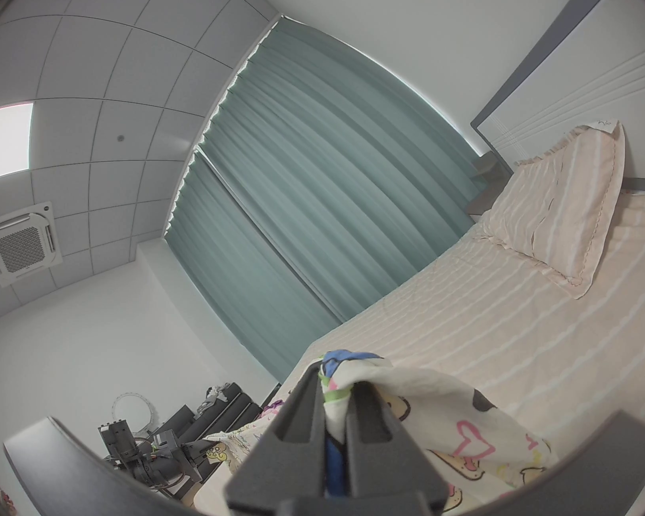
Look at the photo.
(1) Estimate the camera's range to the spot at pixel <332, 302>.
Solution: 6.2 ft.
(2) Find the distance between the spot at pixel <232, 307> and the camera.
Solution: 8.2 ft.
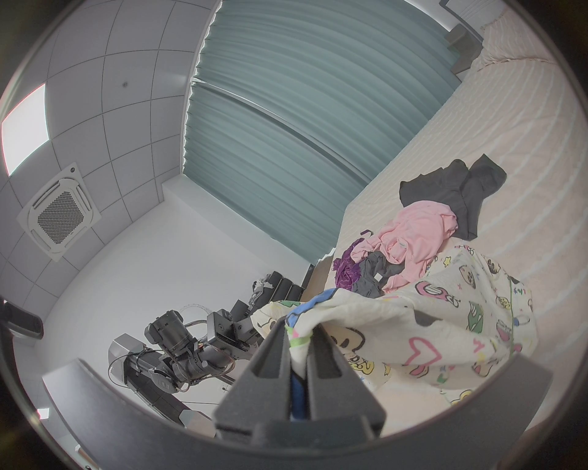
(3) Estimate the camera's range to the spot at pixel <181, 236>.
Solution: 7.3 ft.
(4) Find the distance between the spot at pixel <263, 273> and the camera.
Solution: 8.0 ft.
